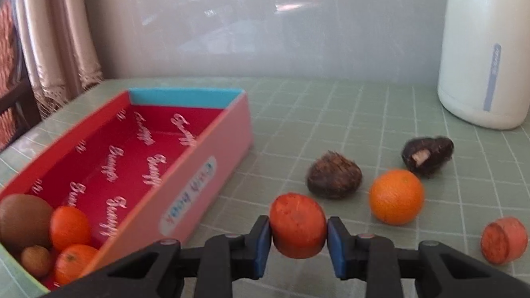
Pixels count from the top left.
between the orange carrot chunk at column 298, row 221 and the tangerine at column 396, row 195, the smaller one irl is the orange carrot chunk.
The tangerine lies, in relation to the orange carrot chunk, on the right side of it in the image.
For the white thermos jug to get to the tangerine, it must be dragged across the image to the left.
